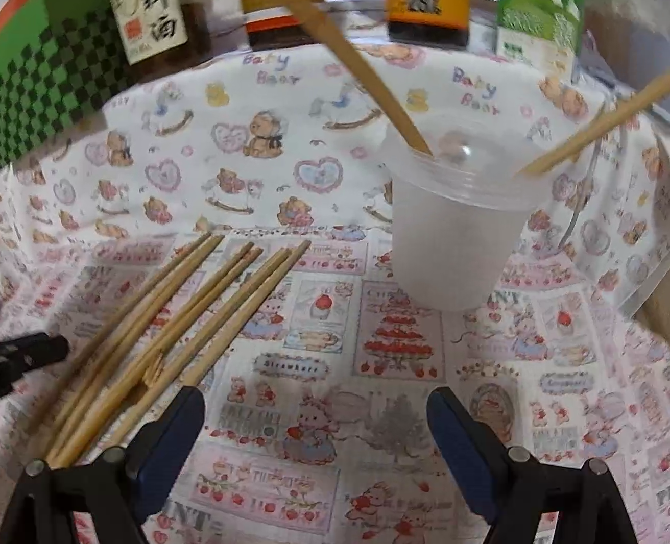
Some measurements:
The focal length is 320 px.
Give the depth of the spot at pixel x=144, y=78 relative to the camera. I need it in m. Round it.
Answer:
0.19 m
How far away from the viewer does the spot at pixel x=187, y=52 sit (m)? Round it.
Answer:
0.18 m
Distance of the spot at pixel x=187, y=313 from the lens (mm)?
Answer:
201 mm
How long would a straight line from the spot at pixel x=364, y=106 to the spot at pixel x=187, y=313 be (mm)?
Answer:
186 mm
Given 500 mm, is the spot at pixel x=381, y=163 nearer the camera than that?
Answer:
yes
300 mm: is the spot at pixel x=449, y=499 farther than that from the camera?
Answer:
no
